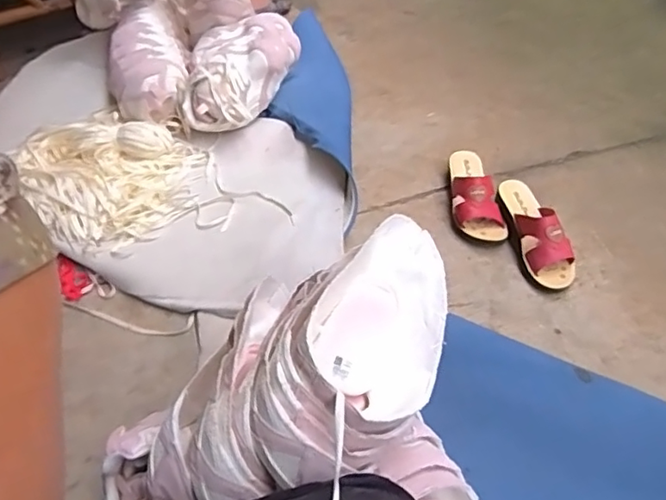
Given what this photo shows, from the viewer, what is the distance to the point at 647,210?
3.435 feet

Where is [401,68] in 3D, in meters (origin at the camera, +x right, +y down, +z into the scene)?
(0.164, -0.436, 1.364)

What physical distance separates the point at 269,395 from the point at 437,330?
7.47 inches

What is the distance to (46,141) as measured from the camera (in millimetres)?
1103

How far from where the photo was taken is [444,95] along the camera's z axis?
128.9cm

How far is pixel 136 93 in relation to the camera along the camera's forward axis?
3.604 ft

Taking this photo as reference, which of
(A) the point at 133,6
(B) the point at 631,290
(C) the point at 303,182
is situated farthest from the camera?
(A) the point at 133,6

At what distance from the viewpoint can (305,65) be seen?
1274 millimetres

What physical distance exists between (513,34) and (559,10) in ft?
0.651

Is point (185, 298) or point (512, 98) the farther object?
point (512, 98)

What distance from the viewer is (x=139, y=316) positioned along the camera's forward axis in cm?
94.1

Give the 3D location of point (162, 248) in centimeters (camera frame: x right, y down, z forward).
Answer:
(-29.4, -0.2, 99.7)

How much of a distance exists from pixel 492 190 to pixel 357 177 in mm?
266

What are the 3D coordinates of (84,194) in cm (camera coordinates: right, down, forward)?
(-44.0, -9.8, 102.7)

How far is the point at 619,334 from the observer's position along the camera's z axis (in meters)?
0.876

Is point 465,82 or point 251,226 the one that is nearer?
point 251,226

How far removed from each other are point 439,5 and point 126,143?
0.948m

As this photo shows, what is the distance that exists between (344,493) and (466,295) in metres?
0.560

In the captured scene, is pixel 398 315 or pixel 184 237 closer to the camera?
pixel 398 315

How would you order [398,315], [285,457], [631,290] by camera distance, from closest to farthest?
[285,457]
[398,315]
[631,290]

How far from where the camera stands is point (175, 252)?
3.264 ft

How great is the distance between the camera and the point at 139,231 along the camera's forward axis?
1.015m

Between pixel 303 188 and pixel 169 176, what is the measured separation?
0.271m
